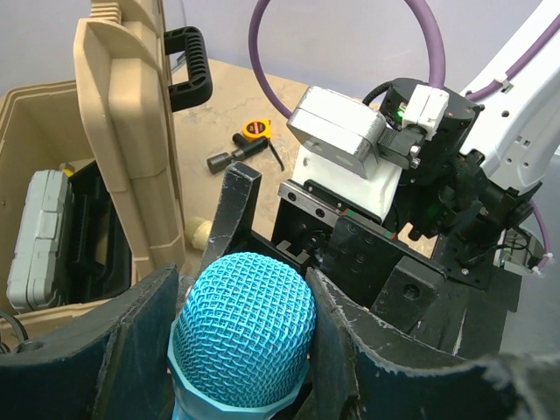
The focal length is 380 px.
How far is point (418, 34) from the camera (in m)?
0.711
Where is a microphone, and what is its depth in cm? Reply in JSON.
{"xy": [243, 328], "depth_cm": 10.5}
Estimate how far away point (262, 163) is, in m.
0.736
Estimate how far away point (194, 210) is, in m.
0.676
